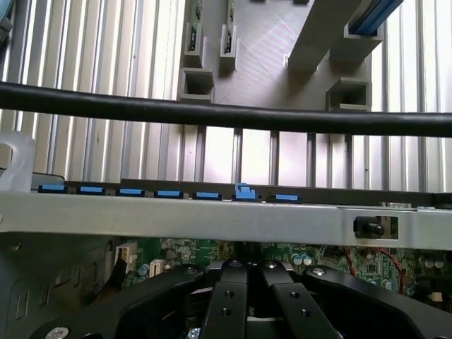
Work out how far the surface at x=41, y=151 is from the camera's viewpoint.
Answer:
Around 29.3 centimetres.
From the camera, how far is the surface at x=214, y=142?
Answer:
Around 29.7 centimetres.
Checking: how far is the surface at x=216, y=145 from my camera right now?
Answer:
Around 29.7 centimetres.
Is it the case that the surface at x=300, y=42 is closer to the camera than the surface at x=55, y=221? (yes/no)
Answer:
No.
The surface at x=398, y=155 is further than the surface at x=267, y=277 by how much?
Answer:
Around 19.4 centimetres.
I'm wondering how far the surface at x=300, y=42 is from the surface at x=216, y=145.
Answer:
Around 12.8 centimetres.
